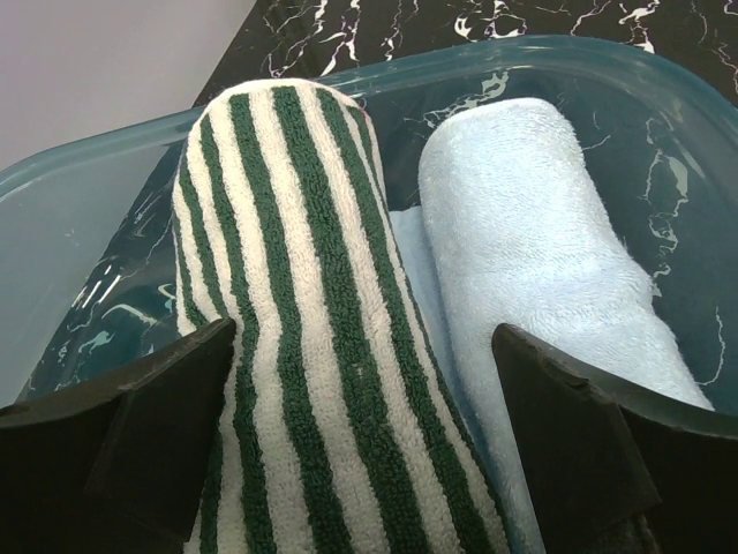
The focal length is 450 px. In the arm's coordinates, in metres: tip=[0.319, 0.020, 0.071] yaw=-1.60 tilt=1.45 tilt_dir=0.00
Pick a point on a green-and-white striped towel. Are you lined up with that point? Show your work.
Green-and-white striped towel: at (300, 300)
Spot straight below the gripper: (364, 339)
Offset right in the picture: about -0.012 m
Offset up in the picture: about 0.003 m
Picture right, in the arm's axes = (cos(yaw), sin(yaw)) = (cos(-1.60), sin(-1.60)) = (-0.029, -1.000)
Picture up, in the arm's axes = (-sin(yaw), cos(yaw)) = (1.000, -0.029)
Move = offset right * picture right + offset up * picture up = -0.012 * (-0.029, -1.000) + 0.003 * (1.000, -0.029) = (0.003, 0.012) m
Target = tip + move = (0.319, 0.020) + (0.003, 0.012) = (0.322, 0.032) m
Length of the move = sqrt(0.003^2 + 0.012^2) = 0.012 m
Lined up (within 0.02 m)? 0.012 < 0.02, so yes
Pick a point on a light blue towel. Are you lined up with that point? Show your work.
Light blue towel: at (542, 266)
Spot straight below the gripper: (364, 339)
Offset right in the picture: about 0.061 m
Offset up in the picture: about 0.022 m
Picture right, in the arm's axes = (cos(yaw), sin(yaw)) = (cos(-1.60), sin(-1.60)) = (-0.029, -1.000)
Picture up, in the arm's axes = (-sin(yaw), cos(yaw)) = (1.000, -0.029)
Move = offset right * picture right + offset up * picture up = 0.061 * (-0.029, -1.000) + 0.022 * (1.000, -0.029) = (0.020, -0.062) m
Target = tip + move = (0.319, 0.020) + (0.020, -0.062) = (0.339, -0.042) m
Length of the move = sqrt(0.020^2 + (-0.062)^2) = 0.065 m
Lined up (within 0.02 m)? 0.065 >= 0.02, so no
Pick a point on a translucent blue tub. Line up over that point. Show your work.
Translucent blue tub: at (92, 196)
Spot straight below the gripper: (364, 339)
Offset right in the picture: about -0.163 m
Offset up in the picture: about 0.111 m
Picture right, in the arm's axes = (cos(yaw), sin(yaw)) = (cos(-1.60), sin(-1.60)) = (-0.029, -1.000)
Picture up, in the arm's axes = (-sin(yaw), cos(yaw)) = (1.000, -0.029)
Move = offset right * picture right + offset up * picture up = -0.163 * (-0.029, -1.000) + 0.111 * (1.000, -0.029) = (0.116, 0.160) m
Target = tip + move = (0.319, 0.020) + (0.116, 0.160) = (0.435, 0.180) m
Length of the move = sqrt(0.116^2 + 0.160^2) = 0.198 m
Already lined up (within 0.02 m)? 0.198 >= 0.02, so no
